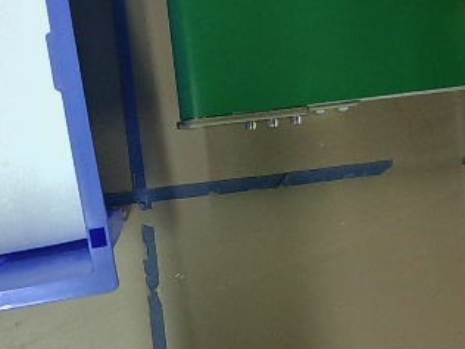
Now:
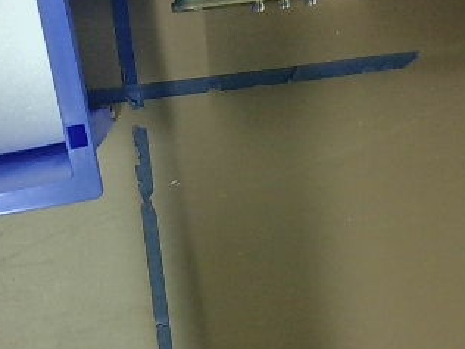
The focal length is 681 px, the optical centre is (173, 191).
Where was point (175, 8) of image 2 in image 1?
[180, 126]
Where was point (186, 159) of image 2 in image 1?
[188, 254]
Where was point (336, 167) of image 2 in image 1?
[323, 261]
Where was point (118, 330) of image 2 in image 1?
out of view
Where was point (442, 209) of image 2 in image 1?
[420, 300]
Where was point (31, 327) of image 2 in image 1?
out of view
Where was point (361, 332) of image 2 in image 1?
out of view
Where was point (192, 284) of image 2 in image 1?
out of view
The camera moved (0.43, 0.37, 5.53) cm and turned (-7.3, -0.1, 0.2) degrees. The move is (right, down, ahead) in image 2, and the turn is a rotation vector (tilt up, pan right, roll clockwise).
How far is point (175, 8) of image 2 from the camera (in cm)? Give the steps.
Match in image 1: (180, 126)
Lens distortion: small
With the camera's turn undone = (180, 126) rotated by (7.3, 0.1, -0.2) degrees = (181, 37)
Shift in y = 37 − 8 = 29 px
Pixels from centre = 37 − 191 = -154 px
Depth = (focal length × move down − pixels from centre × move ahead) ÷ shift = (681 × 0.37 − (-154) × 5.53) ÷ 29 = (251.97 − (-851.62)) ÷ 29 = 1103.59 ÷ 29 = 38.1 cm
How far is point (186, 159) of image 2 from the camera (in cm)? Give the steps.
Match in image 1: (188, 254)
Lens distortion: small
With the camera's turn undone = (188, 254) rotated by (7.3, 0.1, -0.2) degrees = (189, 167)
Shift in y = 167 − 159 = 8 px, too small to triangulate
Depth ≈ 45.5 cm
